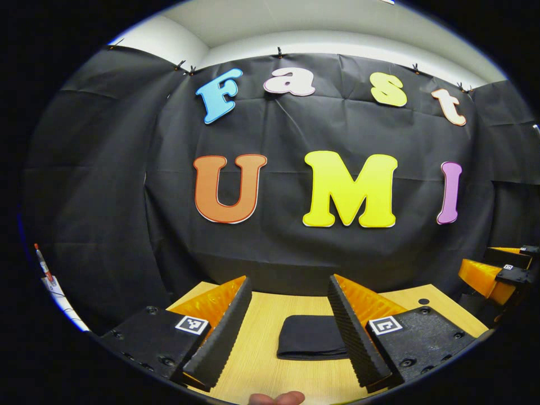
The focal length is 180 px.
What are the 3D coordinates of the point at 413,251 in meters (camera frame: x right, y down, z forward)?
(0.535, 0.212, 0.500)

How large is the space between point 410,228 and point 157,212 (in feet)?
3.385

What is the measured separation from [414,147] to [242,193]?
2.276ft

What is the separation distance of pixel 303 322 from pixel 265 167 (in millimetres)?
595

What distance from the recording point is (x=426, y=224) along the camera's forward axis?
18.91 inches

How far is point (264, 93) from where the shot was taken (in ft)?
2.061

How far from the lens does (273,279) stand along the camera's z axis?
2.063 ft

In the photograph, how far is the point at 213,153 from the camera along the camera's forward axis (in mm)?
669

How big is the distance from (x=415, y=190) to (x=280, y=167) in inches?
20.15

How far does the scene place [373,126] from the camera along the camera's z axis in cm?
54.3

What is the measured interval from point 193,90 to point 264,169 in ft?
2.167

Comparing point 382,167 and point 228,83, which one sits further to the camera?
point 228,83

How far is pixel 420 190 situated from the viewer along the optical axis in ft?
1.602

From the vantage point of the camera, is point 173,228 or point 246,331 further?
point 173,228

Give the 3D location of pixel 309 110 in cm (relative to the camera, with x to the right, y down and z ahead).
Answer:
(13.5, -39.6, 58.7)

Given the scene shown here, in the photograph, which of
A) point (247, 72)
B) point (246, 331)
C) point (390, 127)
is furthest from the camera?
point (247, 72)

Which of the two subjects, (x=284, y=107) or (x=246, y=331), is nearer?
(x=246, y=331)

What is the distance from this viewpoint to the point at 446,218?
1.432 feet

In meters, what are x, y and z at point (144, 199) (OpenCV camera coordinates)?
(-0.587, -0.019, 0.688)

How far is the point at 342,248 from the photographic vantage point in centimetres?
57.2

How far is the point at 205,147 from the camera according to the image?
67.9cm

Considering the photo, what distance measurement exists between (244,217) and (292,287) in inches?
13.96

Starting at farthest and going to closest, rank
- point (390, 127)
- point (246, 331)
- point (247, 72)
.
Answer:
point (247, 72) → point (390, 127) → point (246, 331)
